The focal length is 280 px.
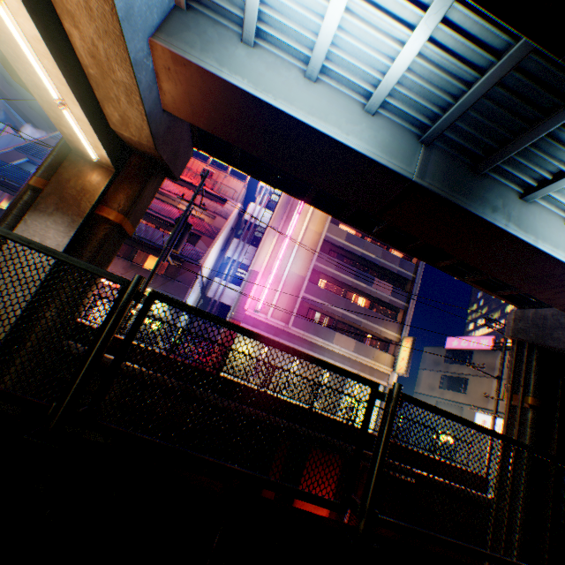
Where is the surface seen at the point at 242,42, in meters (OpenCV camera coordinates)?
(-1.00, -5.97, 7.04)

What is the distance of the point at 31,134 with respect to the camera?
57312 millimetres

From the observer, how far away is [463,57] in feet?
19.7

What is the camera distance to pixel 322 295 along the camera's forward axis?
82.6ft

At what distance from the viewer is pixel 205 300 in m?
37.4

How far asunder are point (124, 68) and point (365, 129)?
19.4 feet

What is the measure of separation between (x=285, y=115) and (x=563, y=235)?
884cm

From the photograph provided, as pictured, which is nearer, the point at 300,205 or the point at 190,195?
the point at 300,205

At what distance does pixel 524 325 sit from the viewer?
1389 cm

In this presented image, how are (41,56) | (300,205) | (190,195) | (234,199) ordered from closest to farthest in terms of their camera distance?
(41,56)
(300,205)
(190,195)
(234,199)

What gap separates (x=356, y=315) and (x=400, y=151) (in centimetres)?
1946

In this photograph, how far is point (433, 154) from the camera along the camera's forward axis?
782cm

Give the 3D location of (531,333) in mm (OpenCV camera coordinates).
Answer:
(11841, 2419, 13461)

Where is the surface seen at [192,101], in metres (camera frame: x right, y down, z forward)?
(-2.45, -4.95, 7.71)

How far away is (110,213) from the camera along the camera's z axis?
10000mm

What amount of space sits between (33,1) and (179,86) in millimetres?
2918

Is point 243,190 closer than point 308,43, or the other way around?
point 308,43

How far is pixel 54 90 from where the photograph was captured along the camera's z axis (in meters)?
7.05

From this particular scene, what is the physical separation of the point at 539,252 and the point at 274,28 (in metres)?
9.35

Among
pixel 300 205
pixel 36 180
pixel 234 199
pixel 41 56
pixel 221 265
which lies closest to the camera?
pixel 41 56

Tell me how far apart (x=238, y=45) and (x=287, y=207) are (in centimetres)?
1927

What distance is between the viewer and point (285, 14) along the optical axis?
6.48m
